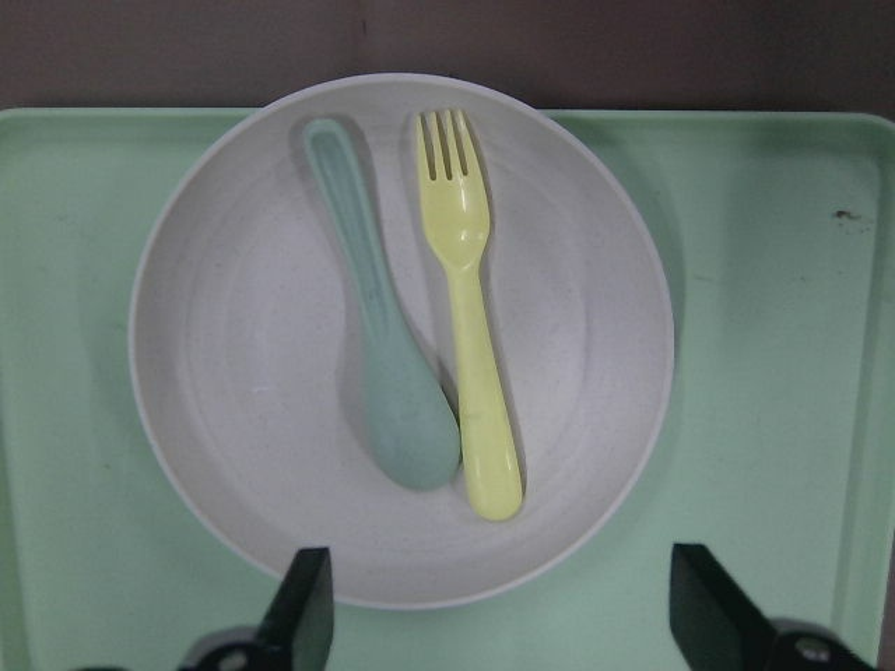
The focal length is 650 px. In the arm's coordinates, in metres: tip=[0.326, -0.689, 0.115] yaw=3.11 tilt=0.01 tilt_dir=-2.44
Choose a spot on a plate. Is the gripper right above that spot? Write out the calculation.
Plate: at (246, 329)
Going straight down, the gripper lands at: (480, 460)
Error right in the picture ~ -0.091 m
Error up in the picture ~ 0.053 m
Picture right, in the arm's axes = (cos(yaw), sin(yaw)) = (cos(3.11), sin(3.11)) = (-1.000, 0.032)
Picture up, in the arm's axes = (-sin(yaw), cos(yaw)) = (-0.032, -1.000)
Move = error right * picture right + error up * picture up = -0.091 * (-1.000, 0.032) + 0.053 * (-0.032, -1.000) = (0.089, -0.056) m
New position = tip + move = (0.326, -0.689) + (0.089, -0.056) = (0.415, -0.745) m
Distance to move = sqrt(0.089**2 + (-0.056)**2) = 0.105 m
Lined up (within 0.02 m)? 0.105 >= 0.02, so no
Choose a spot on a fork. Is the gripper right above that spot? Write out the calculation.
Fork: at (455, 210)
Going straight down, the gripper lands at: (480, 460)
Error right in the picture ~ -0.008 m
Error up in the picture ~ 0.097 m
Picture right, in the arm's axes = (cos(yaw), sin(yaw)) = (cos(3.11), sin(3.11)) = (-1.000, 0.032)
Picture up, in the arm's axes = (-sin(yaw), cos(yaw)) = (-0.032, -1.000)
Move = error right * picture right + error up * picture up = -0.008 * (-1.000, 0.032) + 0.097 * (-0.032, -1.000) = (0.005, -0.097) m
New position = tip + move = (0.326, -0.689) + (0.005, -0.097) = (0.331, -0.786) m
Distance to move = sqrt(0.005**2 + (-0.097)**2) = 0.097 m
Lined up (within 0.02 m)? 0.097 >= 0.02, so no
